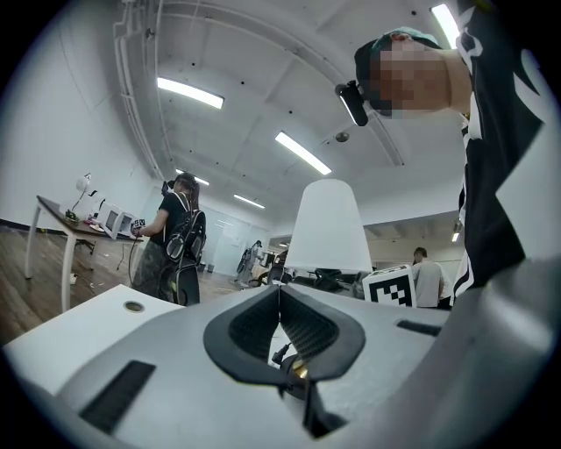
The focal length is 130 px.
Tell me the distance from the viewpoint to the point at (335, 211).
A. 0.3 ft
B. 1.2 ft
C. 0.7 ft
D. 0.4 ft
C. 0.7 ft
Tell me the distance from the viewpoint to the point at (192, 128).
A. 5.4 ft
B. 8.9 ft
B. 8.9 ft
Tell me the distance from the viewpoint to the point at (196, 126).
A. 6.2 ft
B. 8.7 ft
B. 8.7 ft
Tell me the distance from the viewpoint to the point at (211, 186).
A. 7.8 ft
B. 16.5 ft
B. 16.5 ft
Tell me the distance from the viewpoint to the point at (239, 223).
A. 36.0 ft
B. 72.6 ft
C. 17.9 ft
C. 17.9 ft
Tell me the distance from the viewpoint to the point at (343, 163).
A. 9.5 ft
B. 13.7 ft
A. 9.5 ft
How far off is the point at (245, 111) from whoever took this picture?
A. 10.7 ft
B. 15.7 ft
C. 5.0 ft
D. 7.3 ft
D. 7.3 ft
